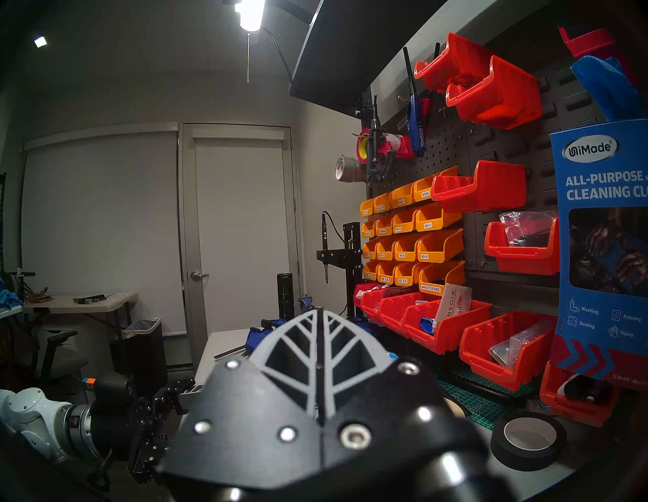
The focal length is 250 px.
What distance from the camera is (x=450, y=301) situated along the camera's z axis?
1.530 ft

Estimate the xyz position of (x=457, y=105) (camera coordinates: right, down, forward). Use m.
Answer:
(0.229, -0.240, 0.374)

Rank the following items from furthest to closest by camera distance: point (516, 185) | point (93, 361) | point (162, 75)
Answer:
point (162, 75)
point (93, 361)
point (516, 185)

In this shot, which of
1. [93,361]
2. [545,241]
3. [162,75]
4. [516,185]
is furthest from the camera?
[162,75]

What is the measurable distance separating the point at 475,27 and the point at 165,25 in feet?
7.388

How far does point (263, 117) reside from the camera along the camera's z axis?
241.1 centimetres

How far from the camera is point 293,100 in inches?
98.44

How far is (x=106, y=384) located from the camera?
212 mm

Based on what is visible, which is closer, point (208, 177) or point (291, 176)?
point (208, 177)

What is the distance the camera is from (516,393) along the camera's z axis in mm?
367

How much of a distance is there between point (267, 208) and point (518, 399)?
7.764 feet

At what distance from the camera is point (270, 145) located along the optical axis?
2.473 metres

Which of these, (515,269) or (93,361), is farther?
(93,361)

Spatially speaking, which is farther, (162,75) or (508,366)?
(162,75)

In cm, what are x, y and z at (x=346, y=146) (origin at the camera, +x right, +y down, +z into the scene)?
(14.8, -57.2, 135.1)

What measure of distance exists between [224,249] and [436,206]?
2.091 meters

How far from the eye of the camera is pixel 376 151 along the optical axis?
2.155 ft

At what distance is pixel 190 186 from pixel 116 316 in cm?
128.7

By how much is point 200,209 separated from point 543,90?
2.448 metres

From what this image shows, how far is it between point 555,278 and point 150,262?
264.9cm

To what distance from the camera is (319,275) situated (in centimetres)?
198.9

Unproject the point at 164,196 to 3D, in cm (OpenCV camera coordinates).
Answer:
(-145.3, -49.1, 216.7)

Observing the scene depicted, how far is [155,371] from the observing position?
71.39 inches
